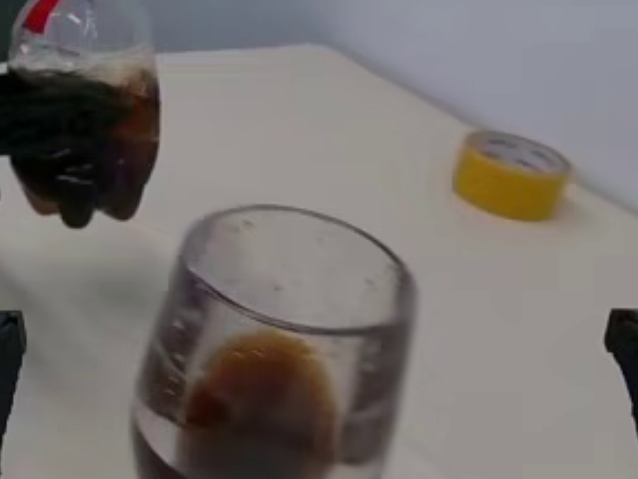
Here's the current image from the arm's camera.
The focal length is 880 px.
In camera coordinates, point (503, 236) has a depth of 0.675 m.
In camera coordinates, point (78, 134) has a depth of 0.385 m.
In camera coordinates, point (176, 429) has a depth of 0.211 m.
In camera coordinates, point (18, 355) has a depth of 0.093 m.
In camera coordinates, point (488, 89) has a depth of 0.862 m.
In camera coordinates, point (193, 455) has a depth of 0.209 m.
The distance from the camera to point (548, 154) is 0.734 m.
